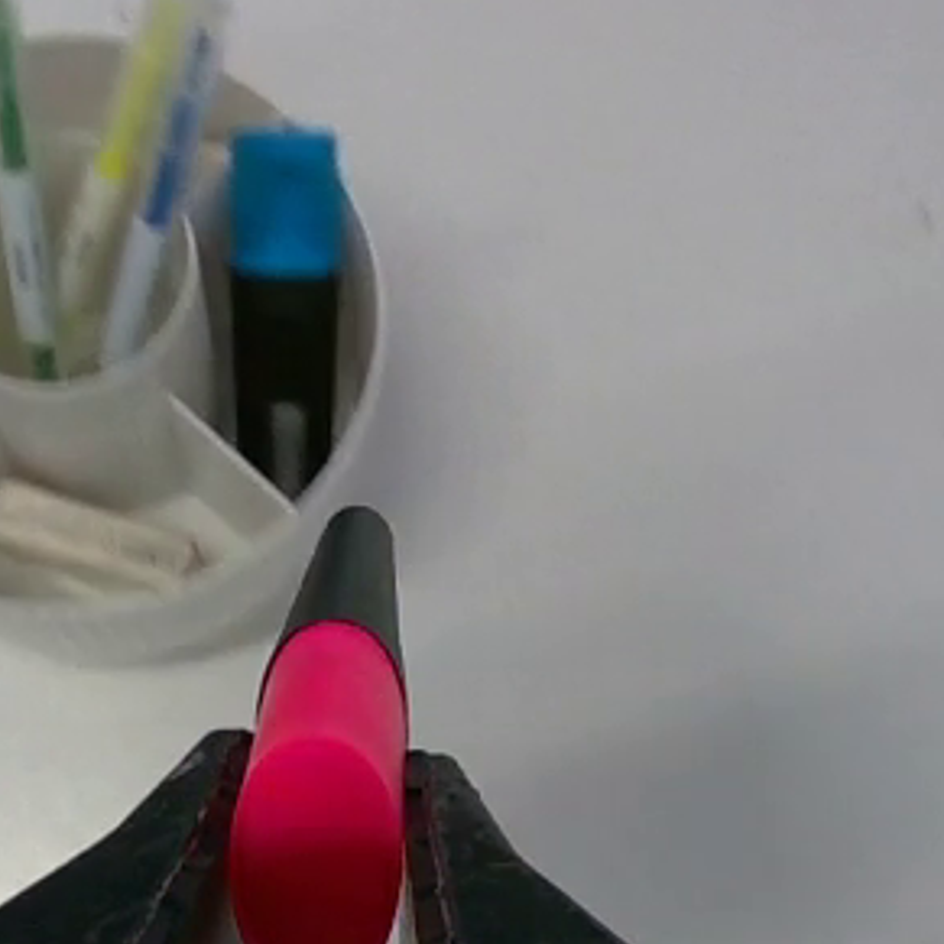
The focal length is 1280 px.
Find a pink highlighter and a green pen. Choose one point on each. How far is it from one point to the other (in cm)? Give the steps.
Pink highlighter: at (319, 806), depth ≈ 11.7 cm
Green pen: at (24, 228), depth ≈ 28.8 cm
Offset across the image ≈ 13.1 cm
Depth offset = 28.8 - 11.7 = 17.1 cm
Total distance = sqrt(offset across the image^2 + depth offset^2) = sqrt(13.1^2 + 17.1^2) = 21.5 cm
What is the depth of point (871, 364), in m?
0.416
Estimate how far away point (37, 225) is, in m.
0.289
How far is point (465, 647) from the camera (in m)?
0.387
